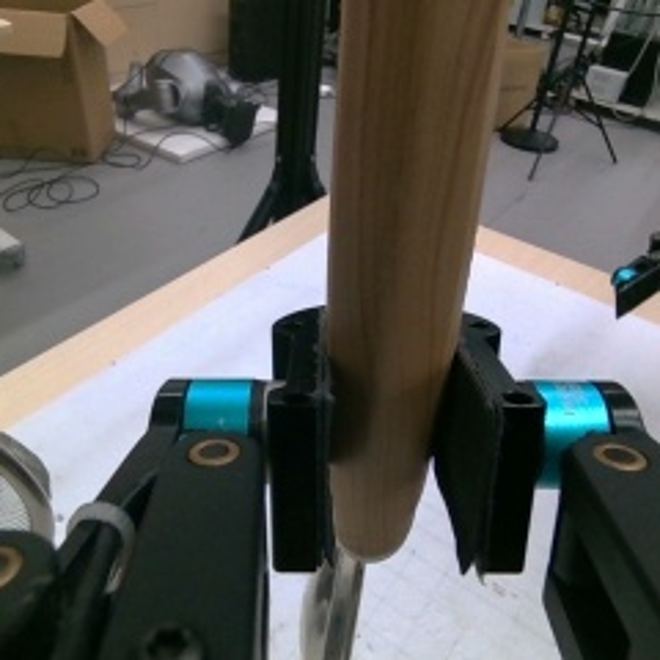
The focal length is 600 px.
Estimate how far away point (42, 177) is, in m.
2.16
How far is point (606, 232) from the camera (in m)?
2.23
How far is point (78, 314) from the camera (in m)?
1.57
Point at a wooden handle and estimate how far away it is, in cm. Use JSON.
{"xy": [422, 45], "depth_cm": 6.5}
